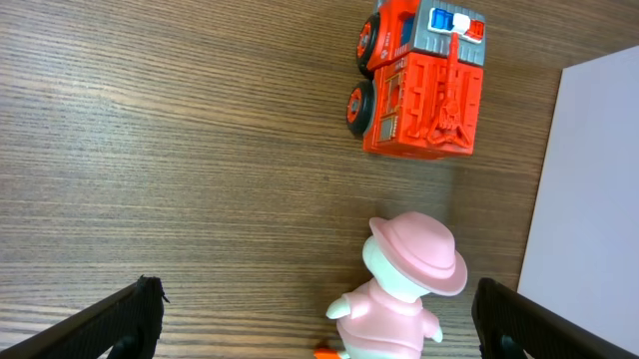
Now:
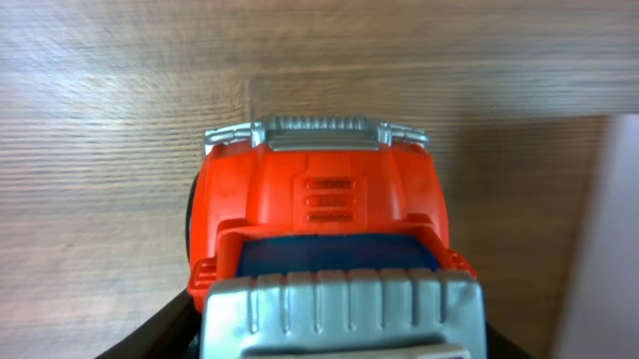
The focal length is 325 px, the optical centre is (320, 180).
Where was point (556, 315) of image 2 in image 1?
[532, 191]
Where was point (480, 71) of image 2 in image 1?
[491, 31]
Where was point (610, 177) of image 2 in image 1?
[559, 103]
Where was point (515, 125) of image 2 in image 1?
[508, 64]
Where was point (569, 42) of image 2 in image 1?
[535, 27]
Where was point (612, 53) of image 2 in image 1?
[556, 37]
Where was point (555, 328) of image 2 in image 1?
[532, 201]
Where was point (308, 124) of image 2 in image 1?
out of view
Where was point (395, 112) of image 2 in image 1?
hidden
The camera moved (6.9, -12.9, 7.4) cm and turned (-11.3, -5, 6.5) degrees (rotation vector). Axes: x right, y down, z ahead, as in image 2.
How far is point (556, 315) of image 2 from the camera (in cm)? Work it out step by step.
Match in image 1: (532, 191)
Lens distortion: small
Corrected for the turn = (532, 191) rotated by (11.3, 5, -6.5) degrees = (576, 97)
Disparity in y = 97 - 315 = -218 px
Pixels from centre = 97 - 180 = -83 px
Depth = (focal length * move down - pixels from centre * move ahead) / disparity = (325 * (-12.9) - (-83) * 7.4) / (-218) = (-4192.5 - (-614.2)) / (-218) = -3578.3 / (-218) = 16.4 cm
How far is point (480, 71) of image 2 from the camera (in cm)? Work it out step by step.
Match in image 1: (491, 31)
Lens distortion: small
Corrected for the turn = (491, 31) rotated by (11.3, 5, -6.5) degrees = (530, -92)
Disparity in y = -92 - 71 = -163 px
Pixels from centre = -92 - 180 = -272 px
Depth = (focal length * move down - pixels from centre * move ahead) / disparity = (325 * (-12.9) - (-272) * 7.4) / (-163) = (-4192.5 - (-2012.8)) / (-163) = -2179.7 / (-163) = 13.4 cm
